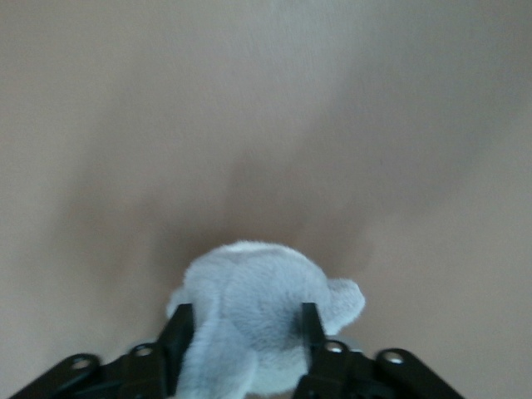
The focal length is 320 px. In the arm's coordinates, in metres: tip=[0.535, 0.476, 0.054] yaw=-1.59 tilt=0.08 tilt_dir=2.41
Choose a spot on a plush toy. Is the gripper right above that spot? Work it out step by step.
Plush toy: at (249, 298)
Going straight down, the gripper lands at: (246, 317)
Gap right in the image ≈ 0.003 m
Gap up in the image ≈ 0.015 m
Image right, in the arm's axes = (cos(yaw), sin(yaw)) = (cos(-1.59), sin(-1.59)) = (-0.019, -1.000)
Image up, in the arm's axes = (-sin(yaw), cos(yaw)) = (1.000, -0.019)
Move = gap right × image right + gap up × image up = 0.003 × (-0.019, -1.000) + 0.015 × (1.000, -0.019) = (0.015, -0.003) m
Target = tip + move = (0.535, 0.476) + (0.015, -0.003) = (0.550, 0.473) m
Length of the move = √(0.015² + (-0.003)²) = 0.015 m
Lined up (within 0.02 m)? 0.015 < 0.02, so yes
